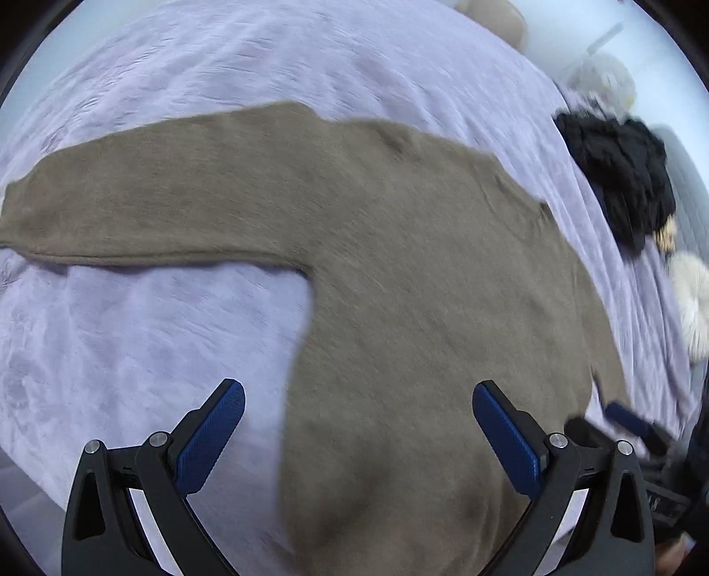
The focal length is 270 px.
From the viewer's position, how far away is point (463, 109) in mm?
302

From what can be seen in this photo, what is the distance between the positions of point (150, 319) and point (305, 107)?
0.690 feet

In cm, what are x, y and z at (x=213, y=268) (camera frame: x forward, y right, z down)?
(17.0, -9.8, -2.3)

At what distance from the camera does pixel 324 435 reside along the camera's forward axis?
0.551 ft

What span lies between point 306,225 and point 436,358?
0.14 metres

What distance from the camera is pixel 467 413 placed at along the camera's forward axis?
8.21 inches

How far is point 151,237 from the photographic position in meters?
0.15

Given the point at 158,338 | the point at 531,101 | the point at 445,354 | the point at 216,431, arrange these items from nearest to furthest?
the point at 216,431
the point at 158,338
the point at 445,354
the point at 531,101

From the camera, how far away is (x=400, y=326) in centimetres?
20.4

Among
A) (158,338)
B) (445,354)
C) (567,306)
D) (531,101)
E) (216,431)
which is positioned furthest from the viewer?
(531,101)

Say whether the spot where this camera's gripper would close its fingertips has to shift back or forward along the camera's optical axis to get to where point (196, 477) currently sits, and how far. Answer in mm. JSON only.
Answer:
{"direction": "back", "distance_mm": 69}

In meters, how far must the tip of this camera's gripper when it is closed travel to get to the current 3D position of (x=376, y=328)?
0.07

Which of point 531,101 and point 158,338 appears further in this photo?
point 531,101

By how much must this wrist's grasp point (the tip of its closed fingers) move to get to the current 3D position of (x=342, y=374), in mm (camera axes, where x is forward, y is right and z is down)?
(52, -9, 14)

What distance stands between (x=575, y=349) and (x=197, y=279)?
0.44m

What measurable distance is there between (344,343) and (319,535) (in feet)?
0.49

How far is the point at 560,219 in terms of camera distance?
0.34 metres

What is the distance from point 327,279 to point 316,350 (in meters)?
0.05

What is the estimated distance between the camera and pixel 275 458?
15.4cm

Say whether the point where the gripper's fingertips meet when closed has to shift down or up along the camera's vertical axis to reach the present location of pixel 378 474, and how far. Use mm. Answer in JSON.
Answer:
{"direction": "down", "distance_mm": 92}

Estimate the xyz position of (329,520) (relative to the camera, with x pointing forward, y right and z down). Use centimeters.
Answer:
(15.2, -1.9, 15.9)

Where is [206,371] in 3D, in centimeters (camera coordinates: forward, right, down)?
(15.7, -9.8, 4.5)

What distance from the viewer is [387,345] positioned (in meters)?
0.20

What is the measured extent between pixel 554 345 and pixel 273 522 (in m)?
0.34

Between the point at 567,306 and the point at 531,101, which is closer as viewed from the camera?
the point at 567,306

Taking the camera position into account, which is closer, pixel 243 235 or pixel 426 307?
pixel 243 235

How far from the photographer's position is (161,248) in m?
0.15
